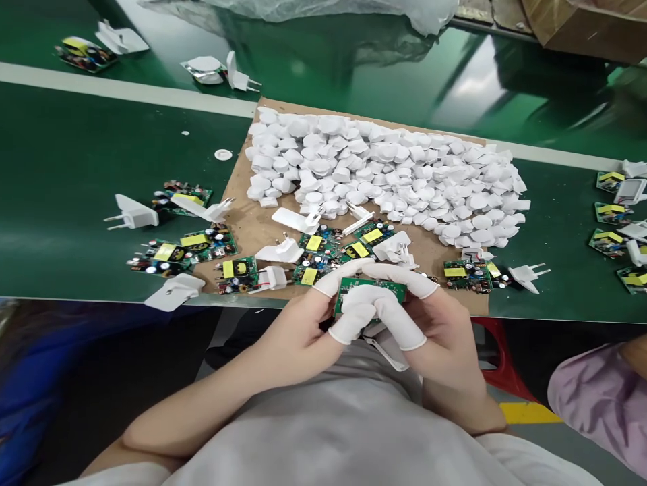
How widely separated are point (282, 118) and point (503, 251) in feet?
1.30

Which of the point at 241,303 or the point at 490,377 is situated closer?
the point at 241,303

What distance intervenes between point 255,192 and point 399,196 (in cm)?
17.9

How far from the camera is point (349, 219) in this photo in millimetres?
289

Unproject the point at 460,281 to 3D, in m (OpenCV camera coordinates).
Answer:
(0.180, 0.067, 0.256)

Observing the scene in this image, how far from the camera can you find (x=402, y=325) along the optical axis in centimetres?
14.4

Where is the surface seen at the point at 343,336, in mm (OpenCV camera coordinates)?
(14, 87, 149)

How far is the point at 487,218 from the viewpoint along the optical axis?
25.1 cm

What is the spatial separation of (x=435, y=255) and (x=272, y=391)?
0.29 metres

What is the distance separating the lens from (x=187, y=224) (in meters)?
0.30

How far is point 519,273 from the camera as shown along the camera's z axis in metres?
0.25

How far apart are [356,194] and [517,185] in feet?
0.69

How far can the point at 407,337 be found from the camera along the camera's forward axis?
139 millimetres

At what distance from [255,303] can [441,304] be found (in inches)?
8.25

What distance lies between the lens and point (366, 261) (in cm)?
18.2

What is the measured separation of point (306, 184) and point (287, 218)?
5.7 cm

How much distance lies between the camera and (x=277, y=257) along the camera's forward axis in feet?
0.78

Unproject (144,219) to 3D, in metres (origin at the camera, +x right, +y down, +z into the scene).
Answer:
(-0.199, -0.035, 0.268)

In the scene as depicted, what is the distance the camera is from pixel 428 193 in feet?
0.81
